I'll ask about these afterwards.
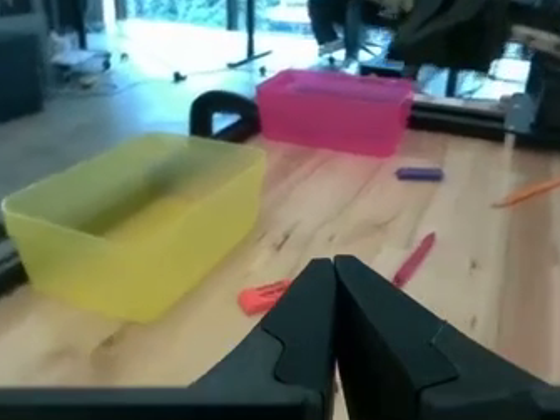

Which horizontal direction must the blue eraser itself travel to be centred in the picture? left
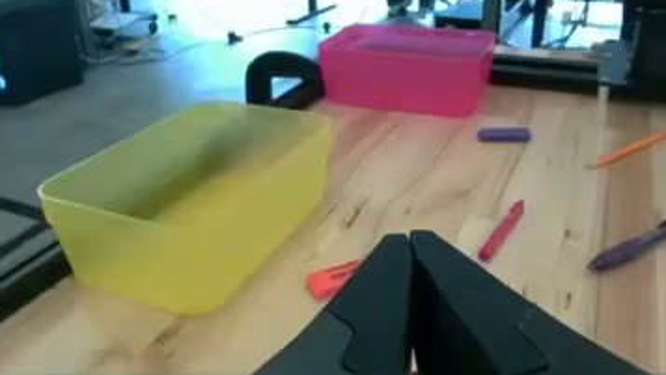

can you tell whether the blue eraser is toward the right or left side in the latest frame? right
